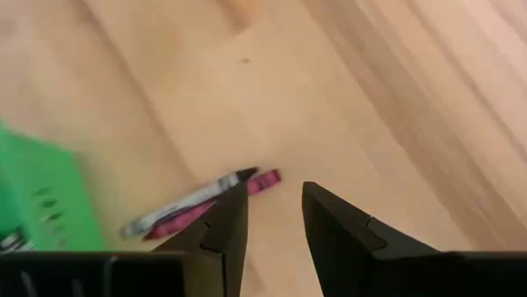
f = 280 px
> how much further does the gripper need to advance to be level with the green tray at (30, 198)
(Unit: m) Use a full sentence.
The forward offset of the green tray from the gripper's fingertips along the tool axis is 0.017 metres.
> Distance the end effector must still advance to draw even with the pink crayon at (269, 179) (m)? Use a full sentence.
Along where the gripper points, the separation between its tips and the pink crayon at (269, 179) is 0.049 metres.
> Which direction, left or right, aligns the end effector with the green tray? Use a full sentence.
Aligning the TCP with the green tray requires a shift to the left.
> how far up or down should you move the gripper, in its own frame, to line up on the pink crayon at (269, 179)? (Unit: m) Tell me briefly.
You'd move 0.021 metres down.
